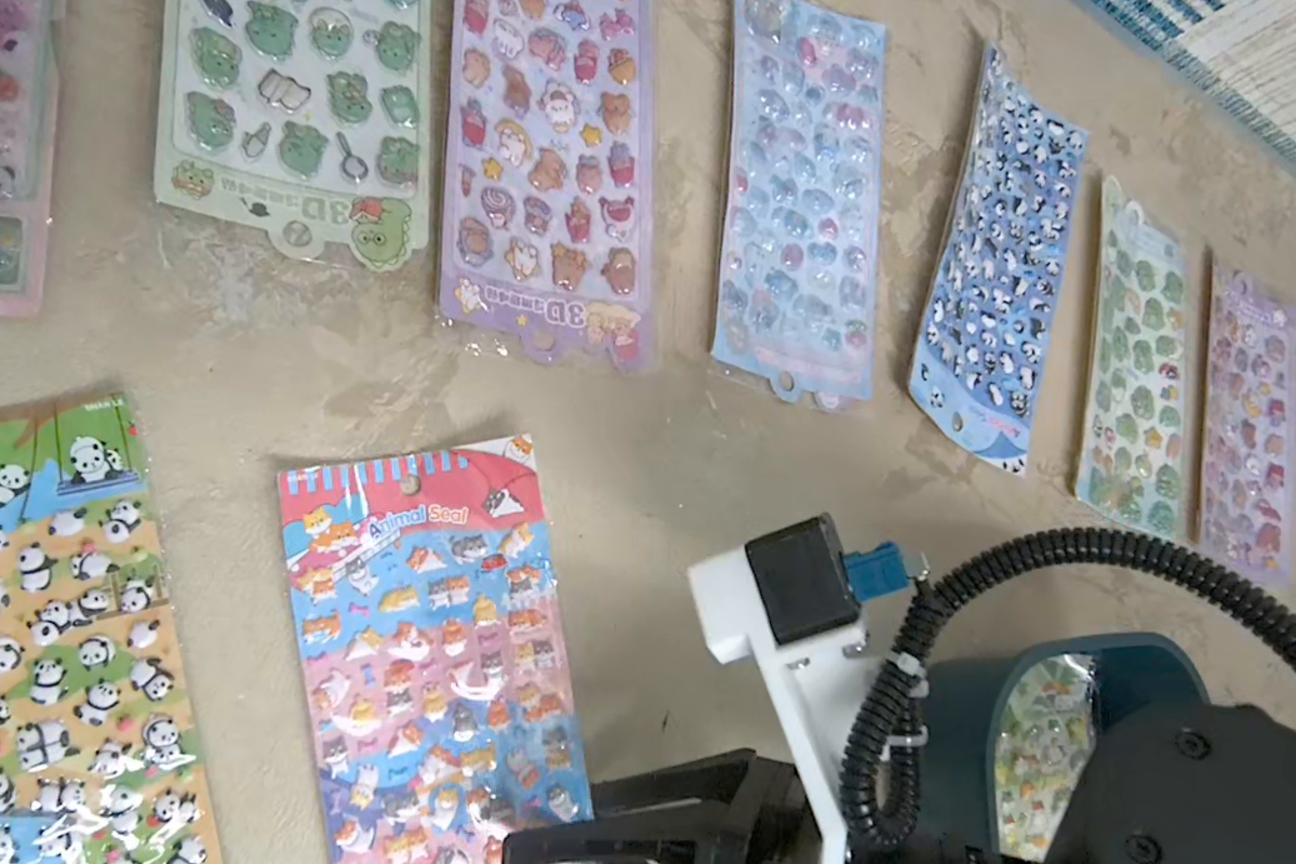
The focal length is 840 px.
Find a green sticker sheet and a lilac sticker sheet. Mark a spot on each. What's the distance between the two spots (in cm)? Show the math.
Green sticker sheet: at (294, 89), depth ≈ 30.8 cm
Lilac sticker sheet: at (551, 74), depth ≈ 35.8 cm
Gap across the image ≈ 9.6 cm
Depth gap = 35.8 − 30.8 = 5.0 cm
Total distance = √(gap across the image² + depth gap²) = √(9.6² + 5.0²) = 10.8 cm
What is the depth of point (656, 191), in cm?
37.8
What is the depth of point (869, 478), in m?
0.413
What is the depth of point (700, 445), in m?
0.372
